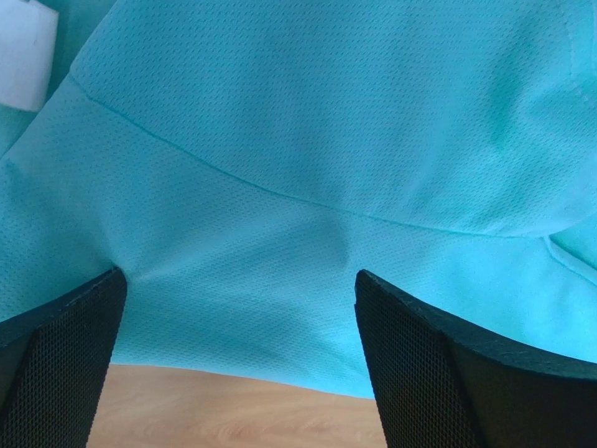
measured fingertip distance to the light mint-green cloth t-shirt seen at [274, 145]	0.050 meters
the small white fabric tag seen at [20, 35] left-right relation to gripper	left
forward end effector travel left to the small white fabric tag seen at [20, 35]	0.021 meters
